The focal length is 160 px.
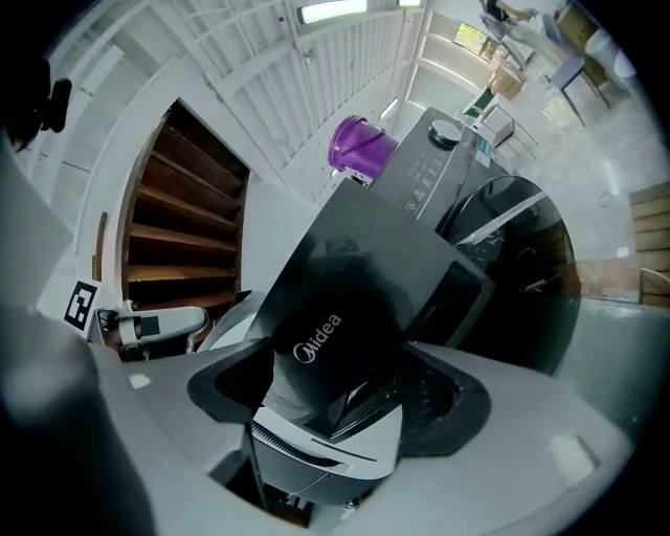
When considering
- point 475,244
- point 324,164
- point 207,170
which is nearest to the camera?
point 475,244

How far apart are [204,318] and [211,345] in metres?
0.38

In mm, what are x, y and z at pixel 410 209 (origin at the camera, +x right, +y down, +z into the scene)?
(118, -82, 220)

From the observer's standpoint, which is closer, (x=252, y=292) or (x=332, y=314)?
(x=332, y=314)

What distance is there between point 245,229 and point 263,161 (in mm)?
871

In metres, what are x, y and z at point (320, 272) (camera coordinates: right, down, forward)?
(-0.007, 0.005, 0.095)

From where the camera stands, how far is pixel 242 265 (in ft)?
5.53

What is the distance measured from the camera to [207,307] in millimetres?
1181

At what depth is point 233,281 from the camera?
1637 millimetres

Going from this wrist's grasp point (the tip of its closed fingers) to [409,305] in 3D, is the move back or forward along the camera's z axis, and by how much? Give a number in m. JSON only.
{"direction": "back", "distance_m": 0.018}

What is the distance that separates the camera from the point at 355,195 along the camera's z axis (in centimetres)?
9.4

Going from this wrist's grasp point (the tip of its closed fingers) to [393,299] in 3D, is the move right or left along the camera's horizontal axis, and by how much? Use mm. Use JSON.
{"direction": "right", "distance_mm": 43}

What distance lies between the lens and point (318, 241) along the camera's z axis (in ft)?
0.31

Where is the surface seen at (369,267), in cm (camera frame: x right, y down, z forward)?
(2.1, 0.2, 9.1)

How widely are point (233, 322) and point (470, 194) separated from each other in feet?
2.19

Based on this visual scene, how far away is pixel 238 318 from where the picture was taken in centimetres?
44.7

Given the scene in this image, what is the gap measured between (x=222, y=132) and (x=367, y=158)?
1.54 metres

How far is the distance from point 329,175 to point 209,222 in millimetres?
3545

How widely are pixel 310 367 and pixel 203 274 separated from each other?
5.188 ft

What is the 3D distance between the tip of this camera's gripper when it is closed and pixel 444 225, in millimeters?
237

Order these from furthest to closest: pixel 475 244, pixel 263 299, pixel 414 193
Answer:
pixel 263 299
pixel 414 193
pixel 475 244

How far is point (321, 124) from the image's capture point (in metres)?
2.31

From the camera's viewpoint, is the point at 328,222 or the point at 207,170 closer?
the point at 328,222

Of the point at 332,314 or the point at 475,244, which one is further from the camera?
the point at 475,244

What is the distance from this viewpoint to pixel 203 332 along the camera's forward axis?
1.14 m

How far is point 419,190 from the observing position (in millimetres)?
220

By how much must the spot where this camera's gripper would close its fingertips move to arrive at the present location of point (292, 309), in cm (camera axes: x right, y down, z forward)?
(-1.9, -2.4, -1.0)
